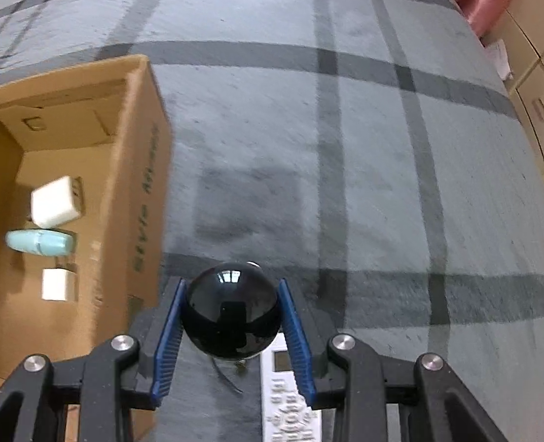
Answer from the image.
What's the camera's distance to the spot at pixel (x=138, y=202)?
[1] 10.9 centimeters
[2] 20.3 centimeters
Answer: [2] 20.3 centimeters
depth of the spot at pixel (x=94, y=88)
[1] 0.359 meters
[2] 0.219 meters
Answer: [2] 0.219 meters
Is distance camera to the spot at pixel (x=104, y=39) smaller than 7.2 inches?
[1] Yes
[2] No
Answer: [2] No
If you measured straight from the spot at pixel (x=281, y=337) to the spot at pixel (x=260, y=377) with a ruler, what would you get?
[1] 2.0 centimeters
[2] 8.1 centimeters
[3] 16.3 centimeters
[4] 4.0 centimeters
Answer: [4] 4.0 centimeters
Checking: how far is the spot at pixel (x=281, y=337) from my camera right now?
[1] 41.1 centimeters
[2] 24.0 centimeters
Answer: [2] 24.0 centimeters
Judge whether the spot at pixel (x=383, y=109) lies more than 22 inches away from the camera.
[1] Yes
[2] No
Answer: [2] No
